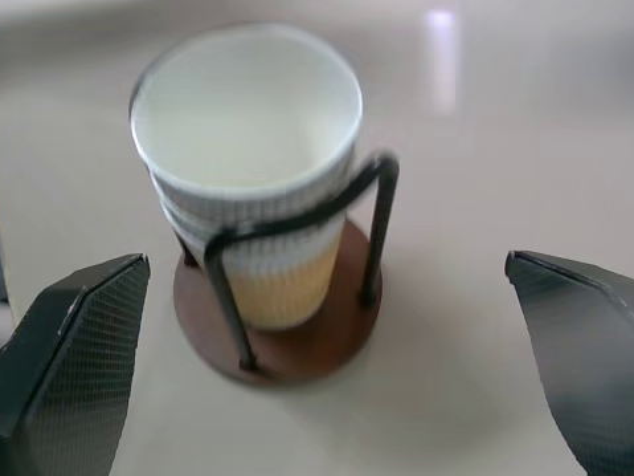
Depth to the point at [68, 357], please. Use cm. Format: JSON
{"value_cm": 6.5}
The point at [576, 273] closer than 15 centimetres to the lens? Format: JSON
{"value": true}
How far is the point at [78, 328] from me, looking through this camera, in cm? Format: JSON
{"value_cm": 6.8}
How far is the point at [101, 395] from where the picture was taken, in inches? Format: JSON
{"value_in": 3.0}
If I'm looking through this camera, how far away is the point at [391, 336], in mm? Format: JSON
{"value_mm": 253}
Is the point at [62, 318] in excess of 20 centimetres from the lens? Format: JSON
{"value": false}
